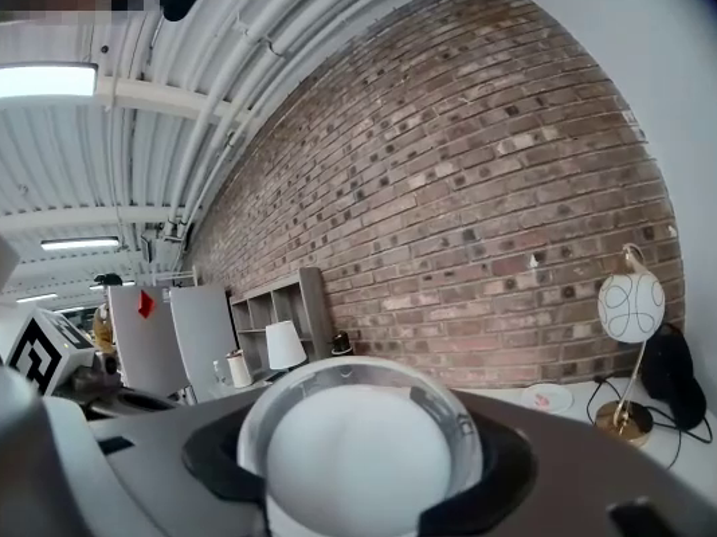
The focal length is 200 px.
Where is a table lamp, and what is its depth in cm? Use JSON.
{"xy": [286, 355], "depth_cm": 75.9}
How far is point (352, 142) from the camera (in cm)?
79.8
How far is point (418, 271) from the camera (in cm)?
70.3
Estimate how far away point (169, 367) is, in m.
1.211
